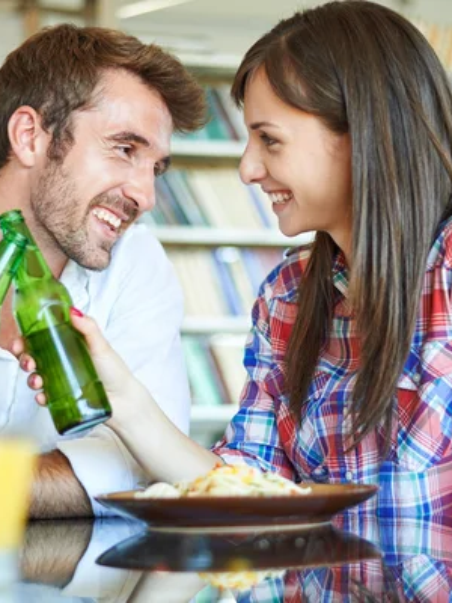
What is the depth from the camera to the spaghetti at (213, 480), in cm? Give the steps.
Edges: (134, 493), (311, 491)
True size parallel to the image plane ≈ 16.5 cm
Size in the image = √((311 − 134)² + (493 − 491)²) = 177 px
Focal length ≈ 1170 px
Distance from the camera = focal length × true size / size in the image = 1170 × 16.5 / 177 = 109.1 cm
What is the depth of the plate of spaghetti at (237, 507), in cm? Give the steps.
Edges: (101, 503), (376, 492)
True size parallel to the image plane ≈ 24.9 cm
Size in the image = √((376 − 101)² + (503 − 492)²) = 275 px
Distance from the camera = focal length × true size / size in the image = 1170 × 24.9 / 275 = 105.9 cm
